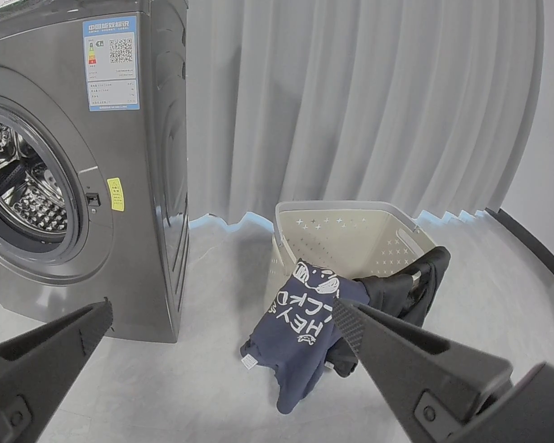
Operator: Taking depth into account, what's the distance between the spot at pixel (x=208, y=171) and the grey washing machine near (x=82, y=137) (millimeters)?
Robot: 710 millimeters
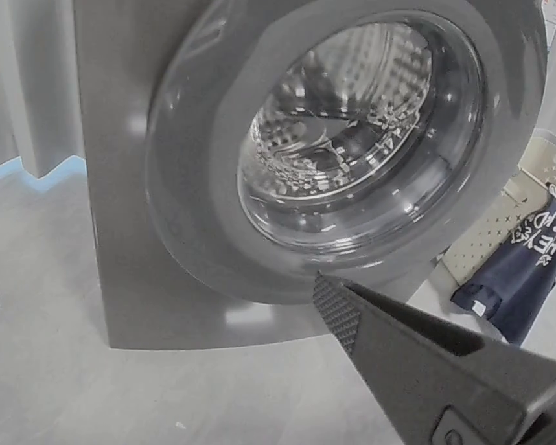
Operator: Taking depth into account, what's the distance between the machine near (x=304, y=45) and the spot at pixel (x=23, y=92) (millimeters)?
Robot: 712 millimeters
